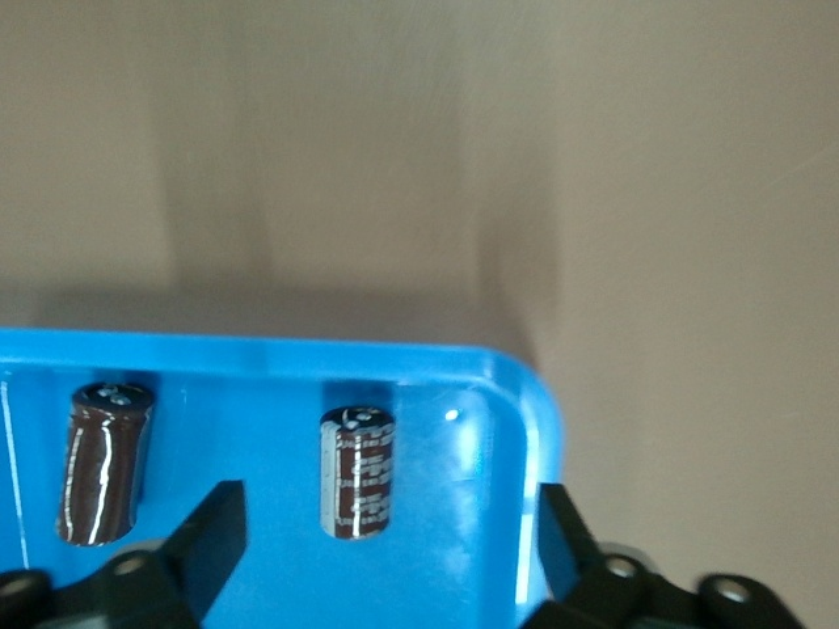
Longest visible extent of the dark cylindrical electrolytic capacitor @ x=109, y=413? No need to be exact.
About 0.06 m
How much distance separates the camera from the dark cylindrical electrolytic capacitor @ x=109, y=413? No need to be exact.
About 0.20 m
